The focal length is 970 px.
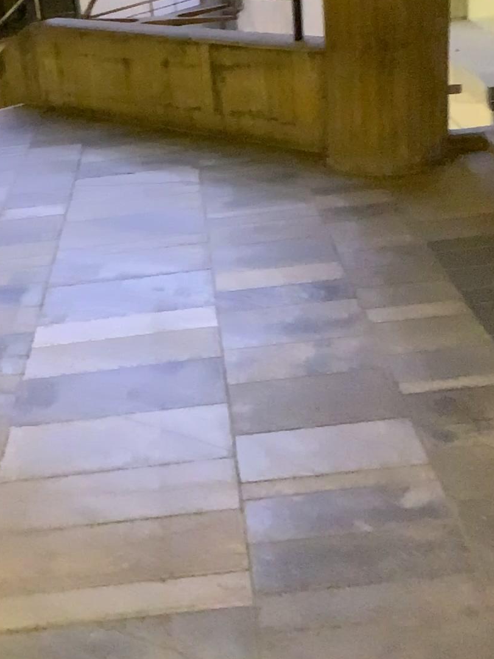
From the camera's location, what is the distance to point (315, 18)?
14.3ft

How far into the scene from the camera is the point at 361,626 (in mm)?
1897

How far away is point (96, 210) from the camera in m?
4.10

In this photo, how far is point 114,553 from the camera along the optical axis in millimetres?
2130

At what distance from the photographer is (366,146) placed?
4.19 metres

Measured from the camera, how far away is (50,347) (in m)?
3.00

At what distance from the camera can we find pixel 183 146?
4842 mm

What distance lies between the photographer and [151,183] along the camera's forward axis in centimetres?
437

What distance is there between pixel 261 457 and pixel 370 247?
4.33 ft

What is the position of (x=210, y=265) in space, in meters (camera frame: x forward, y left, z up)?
(3.47, 0.13, 0.23)

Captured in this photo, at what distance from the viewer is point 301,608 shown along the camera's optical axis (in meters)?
1.95

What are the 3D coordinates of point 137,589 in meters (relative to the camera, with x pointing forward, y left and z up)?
(2.02, 0.22, -0.53)

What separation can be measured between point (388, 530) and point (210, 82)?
321 centimetres

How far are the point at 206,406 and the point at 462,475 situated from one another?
704 mm

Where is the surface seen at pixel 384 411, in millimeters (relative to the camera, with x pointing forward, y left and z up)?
(2548, -350, -208)
